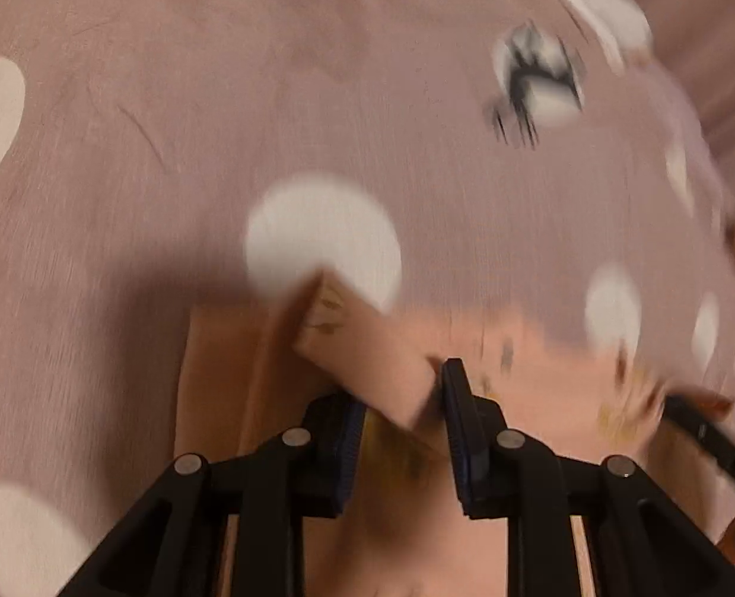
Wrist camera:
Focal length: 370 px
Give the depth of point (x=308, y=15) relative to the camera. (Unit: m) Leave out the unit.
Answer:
0.123
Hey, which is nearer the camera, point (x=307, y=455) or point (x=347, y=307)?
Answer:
point (x=307, y=455)
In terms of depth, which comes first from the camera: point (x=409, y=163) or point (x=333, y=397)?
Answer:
point (x=333, y=397)
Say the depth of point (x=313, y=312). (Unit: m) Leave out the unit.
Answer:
0.094
